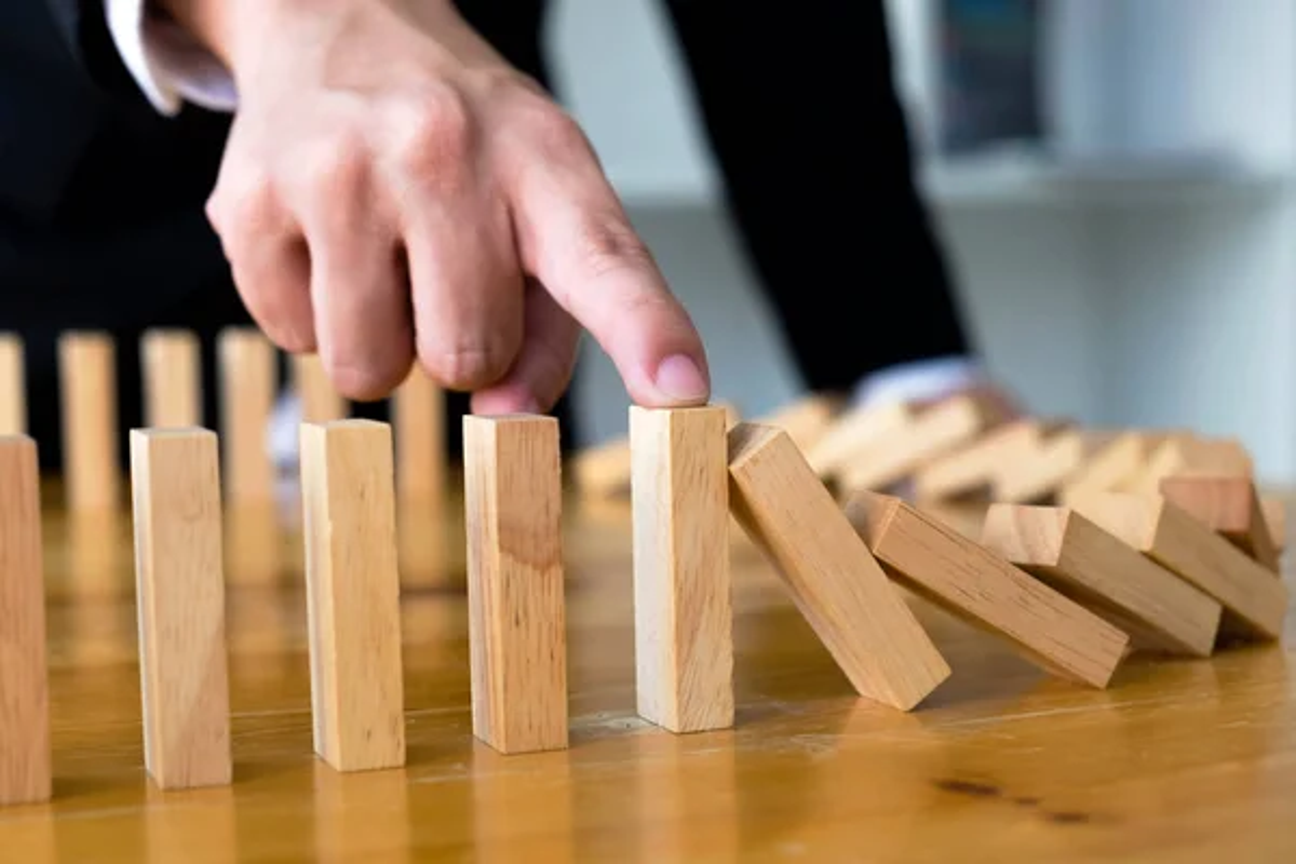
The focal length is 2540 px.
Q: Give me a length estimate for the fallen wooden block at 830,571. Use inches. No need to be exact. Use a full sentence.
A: In real life, the fallen wooden block at 830,571 is about 3 in long.
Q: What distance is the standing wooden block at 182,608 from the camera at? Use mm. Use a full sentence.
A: The range from the camera to the standing wooden block at 182,608 is 524 mm.
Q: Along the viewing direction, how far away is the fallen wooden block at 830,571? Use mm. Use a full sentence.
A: The depth of the fallen wooden block at 830,571 is 573 mm.
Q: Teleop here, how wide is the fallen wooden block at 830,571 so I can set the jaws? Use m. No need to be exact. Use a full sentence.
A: The span of the fallen wooden block at 830,571 from edge to edge is 0.02 m.
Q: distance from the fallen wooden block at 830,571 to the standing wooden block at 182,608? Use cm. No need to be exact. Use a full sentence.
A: The standing wooden block at 182,608 lies at a distance from the fallen wooden block at 830,571 of about 15 cm.
